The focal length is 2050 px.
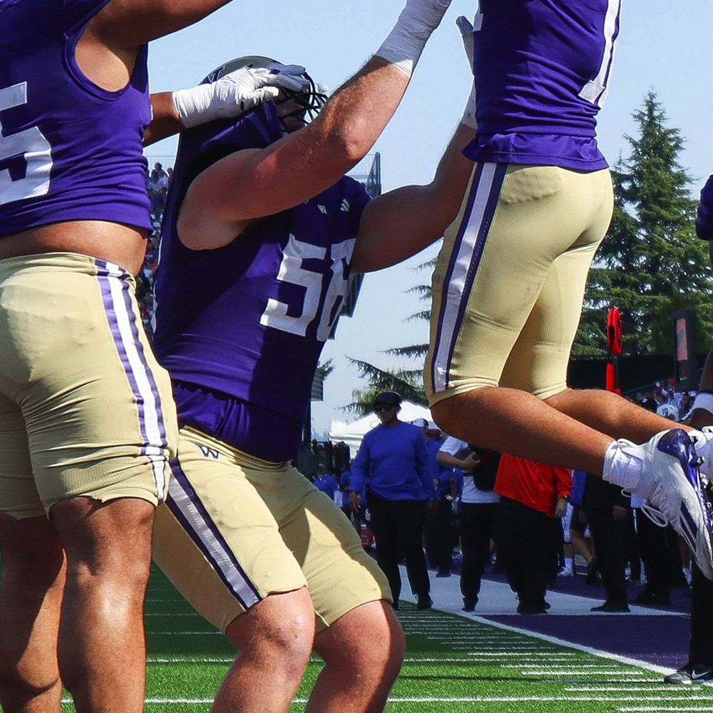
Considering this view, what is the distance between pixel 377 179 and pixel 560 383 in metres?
35.9

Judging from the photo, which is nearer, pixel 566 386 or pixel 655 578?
pixel 566 386

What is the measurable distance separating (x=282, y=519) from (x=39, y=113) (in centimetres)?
103

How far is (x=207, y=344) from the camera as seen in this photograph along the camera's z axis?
4.44 m

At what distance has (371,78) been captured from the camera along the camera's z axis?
4365 mm

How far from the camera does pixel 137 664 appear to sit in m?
4.05

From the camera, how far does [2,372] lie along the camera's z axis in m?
4.07

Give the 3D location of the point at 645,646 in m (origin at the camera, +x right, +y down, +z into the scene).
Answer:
(1.61, 1.61, 11.47)

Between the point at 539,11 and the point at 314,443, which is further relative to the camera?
the point at 314,443

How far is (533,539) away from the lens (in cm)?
1483

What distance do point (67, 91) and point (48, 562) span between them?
1056 mm

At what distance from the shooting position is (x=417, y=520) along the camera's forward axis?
1549 centimetres

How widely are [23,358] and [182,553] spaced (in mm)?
559

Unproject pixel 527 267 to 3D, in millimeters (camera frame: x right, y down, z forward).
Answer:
(390, -204, 4664)

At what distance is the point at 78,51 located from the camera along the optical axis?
4.09 meters

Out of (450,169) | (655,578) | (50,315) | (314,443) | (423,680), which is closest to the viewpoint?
(50,315)

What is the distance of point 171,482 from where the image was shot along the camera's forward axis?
4.29 m

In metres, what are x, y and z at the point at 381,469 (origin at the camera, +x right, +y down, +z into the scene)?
(0.18, 0.84, 15.16)

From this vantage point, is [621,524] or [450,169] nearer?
[450,169]

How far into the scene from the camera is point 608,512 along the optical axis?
14.7 m

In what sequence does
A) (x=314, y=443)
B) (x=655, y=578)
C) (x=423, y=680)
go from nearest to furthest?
(x=423, y=680) < (x=655, y=578) < (x=314, y=443)

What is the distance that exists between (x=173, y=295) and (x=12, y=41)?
0.69 meters

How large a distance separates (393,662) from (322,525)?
34 cm
